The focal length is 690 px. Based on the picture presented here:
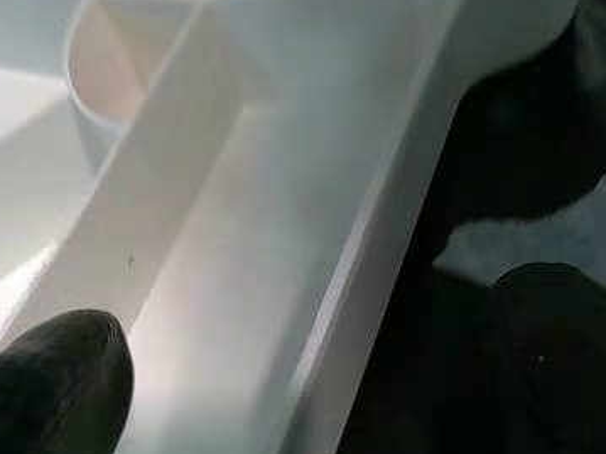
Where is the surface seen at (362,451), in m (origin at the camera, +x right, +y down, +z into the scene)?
(0.011, 0.042, 0.129)

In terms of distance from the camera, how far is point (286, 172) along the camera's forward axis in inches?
6.11

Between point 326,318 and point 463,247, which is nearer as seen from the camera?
point 326,318

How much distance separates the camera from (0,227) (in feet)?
0.53

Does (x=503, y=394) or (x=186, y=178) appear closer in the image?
(x=503, y=394)

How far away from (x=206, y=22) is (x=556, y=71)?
84mm

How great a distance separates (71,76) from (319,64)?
0.06 metres

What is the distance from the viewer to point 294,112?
16.3 centimetres

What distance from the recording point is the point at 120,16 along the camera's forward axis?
165mm

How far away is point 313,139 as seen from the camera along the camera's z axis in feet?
0.52

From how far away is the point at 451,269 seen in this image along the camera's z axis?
148 millimetres

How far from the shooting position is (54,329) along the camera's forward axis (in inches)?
3.29

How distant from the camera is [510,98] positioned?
0.553 feet

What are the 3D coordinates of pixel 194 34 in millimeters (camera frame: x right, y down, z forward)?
(-24, -42, 151)

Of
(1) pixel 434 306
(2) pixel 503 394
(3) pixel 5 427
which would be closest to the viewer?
(3) pixel 5 427

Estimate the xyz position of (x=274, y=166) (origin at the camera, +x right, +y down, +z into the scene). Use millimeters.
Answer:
(-7, -14, 157)

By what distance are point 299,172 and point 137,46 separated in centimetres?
5.3

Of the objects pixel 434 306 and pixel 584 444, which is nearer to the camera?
pixel 584 444

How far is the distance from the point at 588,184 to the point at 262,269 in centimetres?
7.2

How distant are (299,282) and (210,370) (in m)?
0.03

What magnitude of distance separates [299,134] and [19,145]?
0.239 ft

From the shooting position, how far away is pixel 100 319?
0.297 ft

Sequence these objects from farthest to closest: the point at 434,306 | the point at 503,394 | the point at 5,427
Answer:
the point at 434,306
the point at 503,394
the point at 5,427
